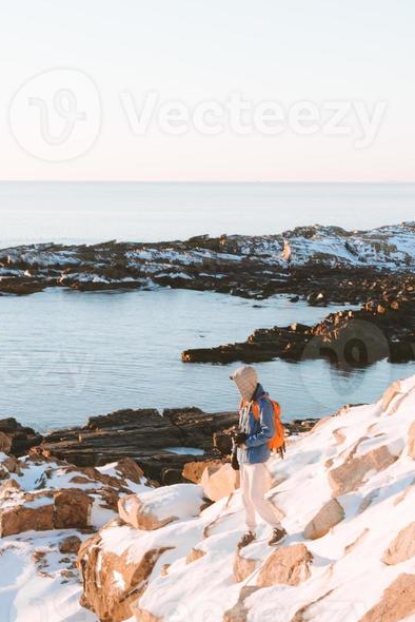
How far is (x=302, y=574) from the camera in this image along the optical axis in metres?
8.31

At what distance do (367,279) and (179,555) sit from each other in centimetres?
6235

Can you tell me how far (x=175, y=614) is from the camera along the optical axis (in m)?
9.28

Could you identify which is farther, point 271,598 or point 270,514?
point 270,514

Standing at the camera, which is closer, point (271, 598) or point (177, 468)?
point (271, 598)

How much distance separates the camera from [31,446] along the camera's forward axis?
26.7m

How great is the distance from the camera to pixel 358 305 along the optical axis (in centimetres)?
5902

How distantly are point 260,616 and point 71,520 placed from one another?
312 inches

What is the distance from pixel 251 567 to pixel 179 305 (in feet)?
173

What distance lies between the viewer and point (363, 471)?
34.8ft

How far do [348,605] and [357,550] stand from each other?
1.37m

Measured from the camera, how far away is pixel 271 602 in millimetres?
7971

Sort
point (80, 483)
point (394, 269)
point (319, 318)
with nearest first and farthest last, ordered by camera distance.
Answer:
point (80, 483), point (319, 318), point (394, 269)

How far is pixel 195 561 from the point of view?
10.2 meters

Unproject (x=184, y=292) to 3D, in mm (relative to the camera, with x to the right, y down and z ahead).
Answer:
(-1820, -1467, 68498)

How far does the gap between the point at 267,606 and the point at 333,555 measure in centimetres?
107

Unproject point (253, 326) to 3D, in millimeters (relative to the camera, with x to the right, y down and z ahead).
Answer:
(2839, 953, 51553)

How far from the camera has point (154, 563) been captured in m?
11.2

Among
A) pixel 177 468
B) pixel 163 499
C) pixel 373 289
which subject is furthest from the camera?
pixel 373 289

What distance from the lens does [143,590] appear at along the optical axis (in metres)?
10.7

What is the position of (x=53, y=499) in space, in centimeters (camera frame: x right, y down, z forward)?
(-285, 348, 1536)

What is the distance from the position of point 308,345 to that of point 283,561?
3520cm
